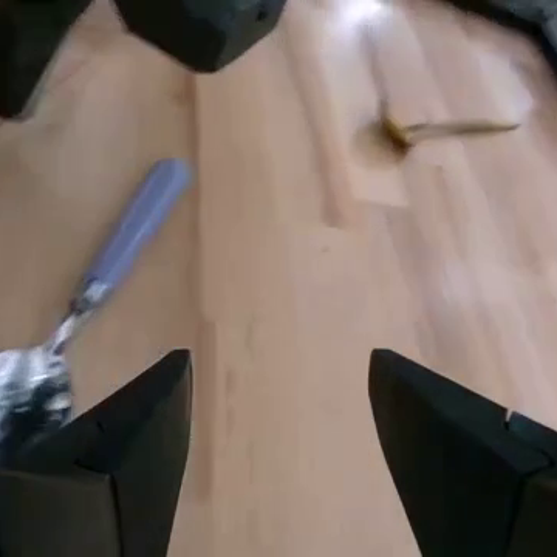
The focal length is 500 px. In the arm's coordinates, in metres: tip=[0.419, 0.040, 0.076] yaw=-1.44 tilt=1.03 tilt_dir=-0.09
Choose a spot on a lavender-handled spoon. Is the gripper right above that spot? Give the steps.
Lavender-handled spoon: at (82, 316)
Spot straight below the gripper: (185, 471)
Offset right in the image ≈ -0.045 m
Offset up in the image ≈ 0.053 m
Image right, in the arm's axes = (cos(yaw), sin(yaw)) = (cos(-1.44), sin(-1.44)) = (0.130, -0.991)
Image up, in the arm's axes = (-sin(yaw), cos(yaw)) = (0.991, 0.130)
Move = offset right × image right + offset up × image up = -0.045 × (0.130, -0.991) + 0.053 × (0.991, 0.130) = (0.047, 0.051) m
Target = tip + move = (0.419, 0.040) + (0.047, 0.051) = (0.466, 0.091) m
Distance to move = √(0.047² + 0.051²) = 0.069 m
Lined up (within 0.02 m)? 0.069 ≥ 0.02, so no
